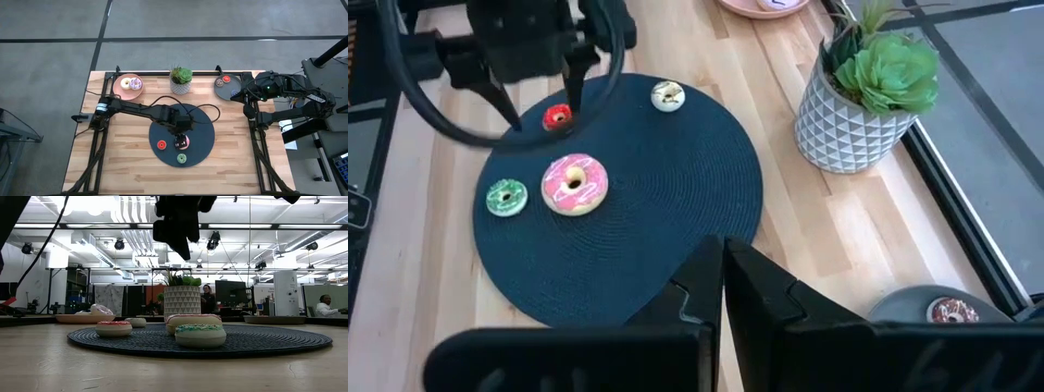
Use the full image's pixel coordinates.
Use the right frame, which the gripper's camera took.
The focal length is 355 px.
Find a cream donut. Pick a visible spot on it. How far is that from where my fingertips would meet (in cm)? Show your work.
Where the fingertips would meet: pixel (727, 254), depth ≈ 10.9 cm
Cream donut: pixel (667, 97), depth ≈ 51.4 cm
Ahead = object depth - fingertip depth = 51.4 - 10.9 = 40.5 cm
Right of the fingertips ≈ -4.9 cm
Down from the fingertips ≈ -15.8 cm
Distance = √(ahead² + right² + down²) = √(40.5² + (-4.9)² + (-15.8)²) = 43.7 cm
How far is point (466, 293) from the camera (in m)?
0.41
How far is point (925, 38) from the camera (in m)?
1.80
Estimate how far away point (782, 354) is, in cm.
5.8
